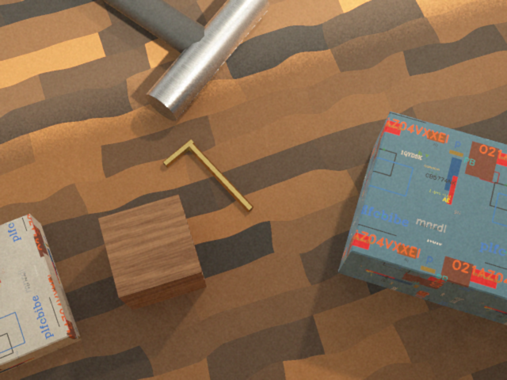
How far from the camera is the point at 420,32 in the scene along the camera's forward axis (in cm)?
51.8

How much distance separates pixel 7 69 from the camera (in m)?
0.51

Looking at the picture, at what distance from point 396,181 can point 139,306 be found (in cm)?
18.1

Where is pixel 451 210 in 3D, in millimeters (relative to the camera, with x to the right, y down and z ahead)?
(116, 12, 409)

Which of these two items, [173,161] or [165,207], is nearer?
[165,207]

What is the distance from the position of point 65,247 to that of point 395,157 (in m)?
0.22

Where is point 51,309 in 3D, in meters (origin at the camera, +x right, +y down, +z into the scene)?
(-0.123, 0.073, 0.427)

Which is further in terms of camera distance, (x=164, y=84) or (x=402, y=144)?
(x=164, y=84)

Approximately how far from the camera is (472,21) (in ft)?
1.71

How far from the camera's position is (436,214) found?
0.41 metres

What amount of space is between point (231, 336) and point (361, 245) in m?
0.11

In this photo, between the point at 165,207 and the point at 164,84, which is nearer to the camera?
the point at 165,207

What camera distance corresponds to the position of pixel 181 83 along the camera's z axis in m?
0.48

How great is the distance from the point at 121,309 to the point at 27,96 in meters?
0.17

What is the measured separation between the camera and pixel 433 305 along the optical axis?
1.494ft

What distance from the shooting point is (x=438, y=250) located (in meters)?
0.40

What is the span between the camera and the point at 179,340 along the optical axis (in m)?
0.45
